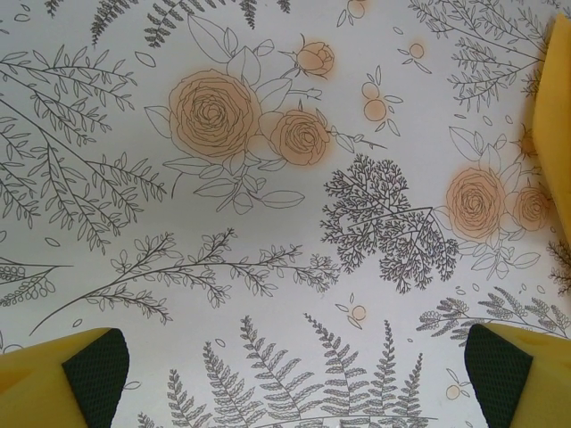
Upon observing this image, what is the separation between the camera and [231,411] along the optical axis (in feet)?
0.51

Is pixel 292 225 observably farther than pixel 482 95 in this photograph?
No

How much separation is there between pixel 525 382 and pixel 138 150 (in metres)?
0.15

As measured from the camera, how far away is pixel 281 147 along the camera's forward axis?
0.535 ft

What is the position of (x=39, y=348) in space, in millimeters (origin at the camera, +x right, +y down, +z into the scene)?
(-57, 31, 79)

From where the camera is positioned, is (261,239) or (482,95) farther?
(482,95)

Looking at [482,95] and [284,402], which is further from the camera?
[482,95]

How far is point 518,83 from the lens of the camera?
202mm

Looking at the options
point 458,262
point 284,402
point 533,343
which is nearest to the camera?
point 533,343

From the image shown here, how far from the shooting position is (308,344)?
6.49 inches

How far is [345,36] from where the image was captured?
0.567 feet

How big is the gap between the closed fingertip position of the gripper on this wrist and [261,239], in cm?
7.1

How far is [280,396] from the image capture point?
0.16 meters

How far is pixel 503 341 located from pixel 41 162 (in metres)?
0.17

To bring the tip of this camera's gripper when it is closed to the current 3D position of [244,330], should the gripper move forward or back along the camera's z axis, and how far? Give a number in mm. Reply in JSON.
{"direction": "forward", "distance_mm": 63}

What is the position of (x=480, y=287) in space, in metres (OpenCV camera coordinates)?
(0.107, 0.041, 0.193)

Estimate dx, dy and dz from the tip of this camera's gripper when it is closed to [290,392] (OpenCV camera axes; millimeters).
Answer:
(-1, 49, 69)

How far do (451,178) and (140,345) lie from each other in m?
0.17

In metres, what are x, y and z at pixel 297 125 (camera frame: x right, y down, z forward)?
(0.004, -0.042, 0.165)

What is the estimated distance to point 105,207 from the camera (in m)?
0.14

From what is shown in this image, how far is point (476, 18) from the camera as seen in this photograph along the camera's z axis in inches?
7.67

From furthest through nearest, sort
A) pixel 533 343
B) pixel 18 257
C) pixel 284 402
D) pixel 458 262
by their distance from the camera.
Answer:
pixel 458 262 > pixel 284 402 > pixel 18 257 > pixel 533 343

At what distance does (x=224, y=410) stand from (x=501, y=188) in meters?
0.19

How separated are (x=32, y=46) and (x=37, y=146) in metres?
0.04

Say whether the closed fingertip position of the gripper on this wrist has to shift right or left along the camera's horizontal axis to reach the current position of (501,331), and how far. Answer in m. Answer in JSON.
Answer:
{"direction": "right", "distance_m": 0.049}

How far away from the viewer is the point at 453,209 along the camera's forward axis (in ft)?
0.62

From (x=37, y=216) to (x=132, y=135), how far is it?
0.159 ft
